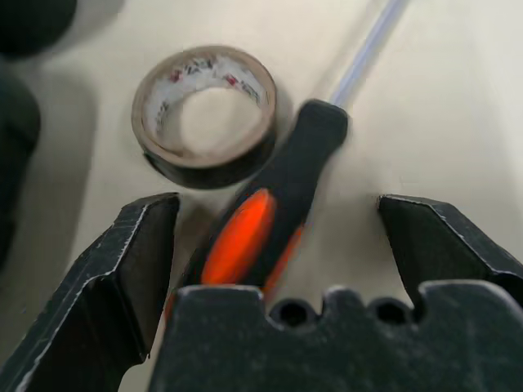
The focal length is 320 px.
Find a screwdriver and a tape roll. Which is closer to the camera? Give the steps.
Screwdriver: at (248, 248), depth ≈ 8.8 cm
Tape roll: at (197, 69), depth ≈ 11.7 cm
Depths: 8.8 < 11.7
Answer: screwdriver
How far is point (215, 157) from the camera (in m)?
0.098
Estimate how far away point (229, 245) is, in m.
0.087
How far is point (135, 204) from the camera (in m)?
0.079
